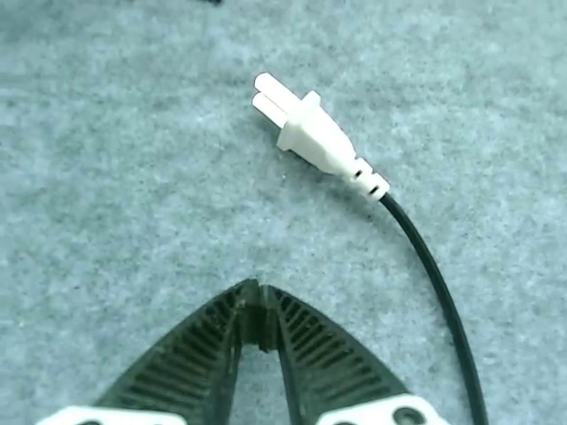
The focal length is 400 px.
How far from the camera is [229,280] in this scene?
0.425ft

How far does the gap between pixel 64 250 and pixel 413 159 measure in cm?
12.0

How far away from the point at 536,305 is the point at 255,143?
111mm

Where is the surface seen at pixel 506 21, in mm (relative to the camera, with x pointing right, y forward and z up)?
(82, 155, 74)

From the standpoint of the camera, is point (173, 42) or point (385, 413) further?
point (173, 42)

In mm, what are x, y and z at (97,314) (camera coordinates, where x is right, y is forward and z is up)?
(-61, 125, -32)

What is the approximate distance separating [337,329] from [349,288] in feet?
0.117

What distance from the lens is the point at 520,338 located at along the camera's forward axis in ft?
0.441

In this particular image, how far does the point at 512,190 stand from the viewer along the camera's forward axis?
143 millimetres

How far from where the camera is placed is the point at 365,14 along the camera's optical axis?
0.150m

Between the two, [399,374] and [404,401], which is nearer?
[404,401]

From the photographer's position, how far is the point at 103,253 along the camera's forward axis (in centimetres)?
12.8

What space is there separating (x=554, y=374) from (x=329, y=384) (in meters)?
0.097

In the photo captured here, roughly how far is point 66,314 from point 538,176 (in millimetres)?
166

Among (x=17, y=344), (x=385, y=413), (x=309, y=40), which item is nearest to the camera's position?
(x=385, y=413)

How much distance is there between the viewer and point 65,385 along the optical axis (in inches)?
4.76

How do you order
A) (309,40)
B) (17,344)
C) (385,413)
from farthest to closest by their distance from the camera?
(309,40)
(17,344)
(385,413)

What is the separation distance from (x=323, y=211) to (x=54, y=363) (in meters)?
0.096

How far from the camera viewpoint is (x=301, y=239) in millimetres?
134

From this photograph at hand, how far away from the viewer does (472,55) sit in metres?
0.151

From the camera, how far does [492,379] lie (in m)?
0.132

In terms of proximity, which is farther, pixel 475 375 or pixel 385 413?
pixel 475 375

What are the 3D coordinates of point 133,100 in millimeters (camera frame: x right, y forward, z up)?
(-55, 137, 39)
